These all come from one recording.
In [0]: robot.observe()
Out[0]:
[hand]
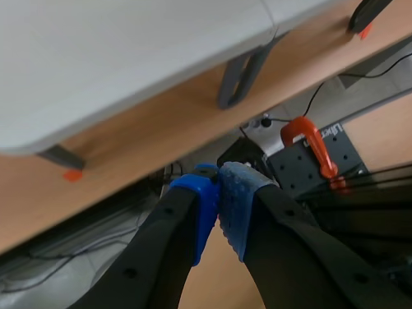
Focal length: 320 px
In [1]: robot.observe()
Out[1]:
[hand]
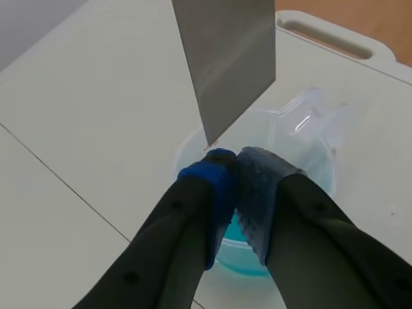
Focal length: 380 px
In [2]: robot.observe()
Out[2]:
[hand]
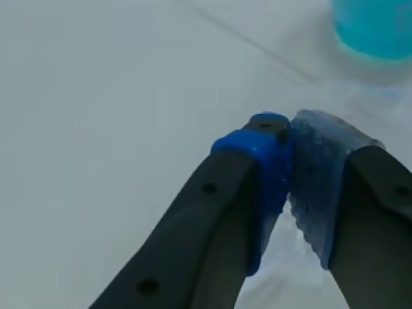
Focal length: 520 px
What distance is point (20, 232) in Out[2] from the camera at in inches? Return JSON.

{"result_in": 14.6}

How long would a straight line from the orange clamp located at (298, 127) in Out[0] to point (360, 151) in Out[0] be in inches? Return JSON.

{"result_in": 3.8}

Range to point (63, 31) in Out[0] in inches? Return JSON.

{"result_in": 9.9}

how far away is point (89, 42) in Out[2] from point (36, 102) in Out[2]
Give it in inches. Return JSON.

{"result_in": 2.6}

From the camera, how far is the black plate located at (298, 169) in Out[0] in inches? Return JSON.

{"result_in": 18.1}

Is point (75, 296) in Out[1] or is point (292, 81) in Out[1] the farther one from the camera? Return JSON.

{"result": "point (292, 81) in Out[1]"}

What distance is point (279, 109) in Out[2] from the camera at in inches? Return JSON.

{"result_in": 13.5}

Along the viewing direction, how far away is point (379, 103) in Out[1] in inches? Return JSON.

{"result_in": 12.6}

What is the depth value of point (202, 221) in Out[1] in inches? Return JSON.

{"result_in": 3.9}

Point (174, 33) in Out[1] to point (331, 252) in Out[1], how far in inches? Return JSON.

{"result_in": 14.4}

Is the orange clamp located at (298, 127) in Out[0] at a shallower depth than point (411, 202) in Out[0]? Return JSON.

{"result": false}

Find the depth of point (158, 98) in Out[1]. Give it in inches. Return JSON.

{"result_in": 14.4}

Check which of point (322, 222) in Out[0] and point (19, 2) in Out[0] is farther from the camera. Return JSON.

{"result": "point (322, 222) in Out[0]"}

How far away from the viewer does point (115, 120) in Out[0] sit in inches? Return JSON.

{"result_in": 18.4}

